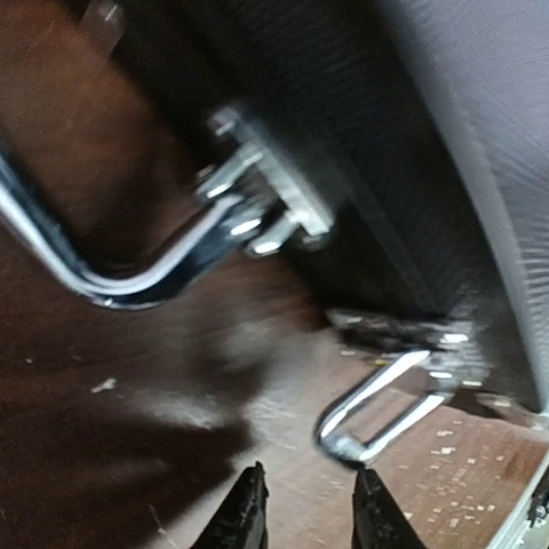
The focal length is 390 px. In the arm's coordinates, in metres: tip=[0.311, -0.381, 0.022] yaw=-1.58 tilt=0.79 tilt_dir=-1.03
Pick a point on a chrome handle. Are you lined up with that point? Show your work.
Chrome handle: pixel (104, 288)
Going straight down, the gripper lands at: (270, 461)
Gap right in the image ≈ -0.046 m
Gap up in the image ≈ 0.054 m
Image right, in the arm's axes = (cos(yaw), sin(yaw)) = (cos(-1.58), sin(-1.58)) = (-0.009, -1.000)
Image up, in the arm's axes = (-sin(yaw), cos(yaw)) = (1.000, -0.009)
Move = gap right × image right + gap up × image up = -0.046 × (-0.009, -1.000) + 0.054 × (1.000, -0.009) = (0.054, 0.046) m
New position = tip + move = (0.311, -0.381) + (0.054, 0.046) = (0.365, -0.335) m
Length of the move = √(0.054² + 0.046²) = 0.071 m
Lined up (within 0.02 m)? 0.071 ≥ 0.02, so no
